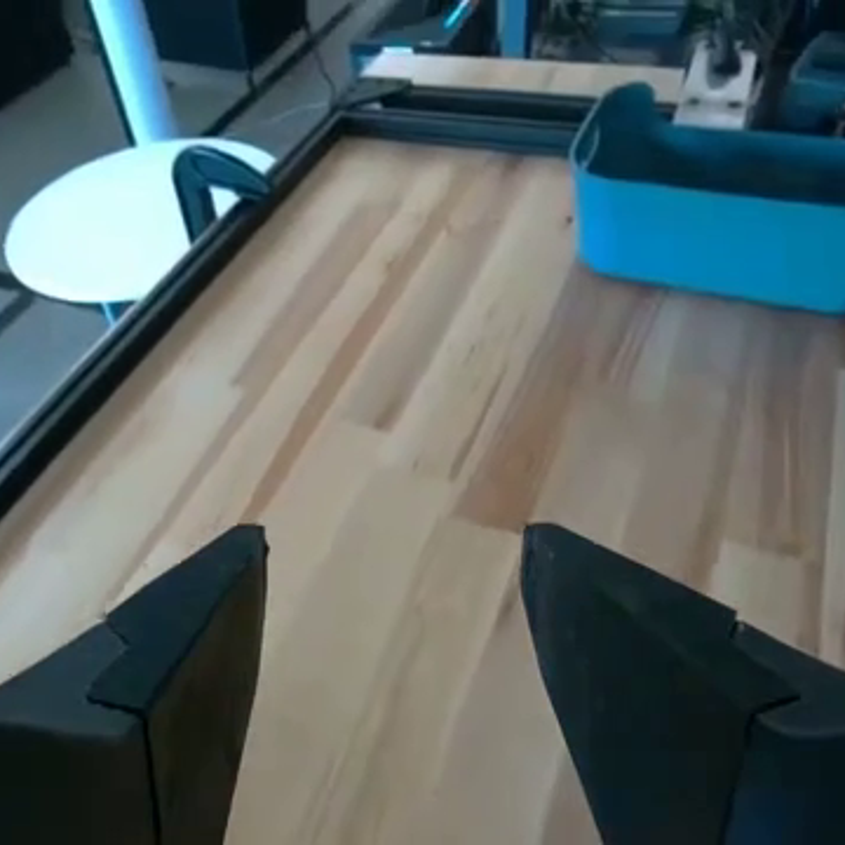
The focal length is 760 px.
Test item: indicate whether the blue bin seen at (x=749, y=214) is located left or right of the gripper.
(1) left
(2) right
2
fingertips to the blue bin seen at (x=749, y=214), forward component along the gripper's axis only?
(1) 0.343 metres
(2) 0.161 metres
1
